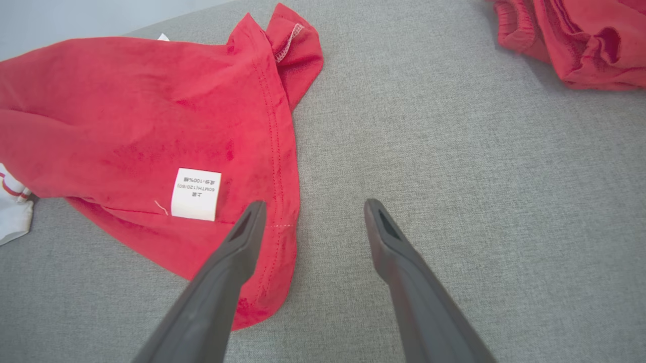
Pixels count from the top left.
Give the 3D distance separating the spot at pixel (338, 252) and the spot at pixel (96, 303). 18 cm
What depth would a depth sensor at the camera report for the label at pixel (196, 193)? 15 cm
Any idea how far the spot at pixel (119, 182) is from the red hem at pixel (272, 152)? 12 cm
